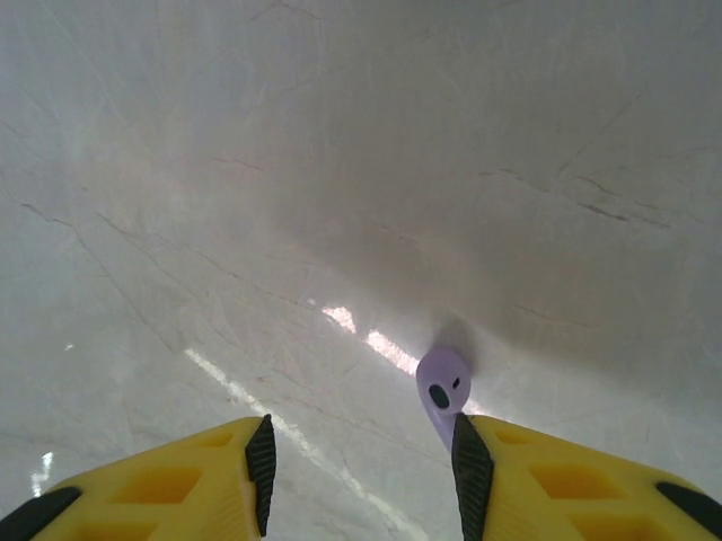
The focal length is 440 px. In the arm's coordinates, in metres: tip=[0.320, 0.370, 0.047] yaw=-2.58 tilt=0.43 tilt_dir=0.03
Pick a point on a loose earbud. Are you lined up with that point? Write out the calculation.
Loose earbud: pixel (442, 388)
Spot straight below the gripper: (406, 369)
Error right in the picture ≈ 0.013 m
Error up in the picture ≈ 0.006 m (measured in the arm's xy plane; from this camera angle, the point appears below the landing spot)
Picture right, in the arm's axes = (cos(yaw), sin(yaw)) = (cos(-2.58), sin(-2.58)) = (-0.846, -0.533)
Picture up, in the arm's axes = (-sin(yaw), cos(yaw)) = (0.533, -0.846)
Move = error right · picture right + error up · picture up = 0.013 · (-0.846, -0.533) + 0.006 · (0.533, -0.846) = (-0.008, -0.012) m
Target = tip + move = (0.320, 0.370) + (-0.008, -0.012) = (0.312, 0.358) m
Length of the move = √((-0.008)² + (-0.012)²) = 0.014 m
Lined up (within 0.02 m)? 0.014 < 0.02, so yes
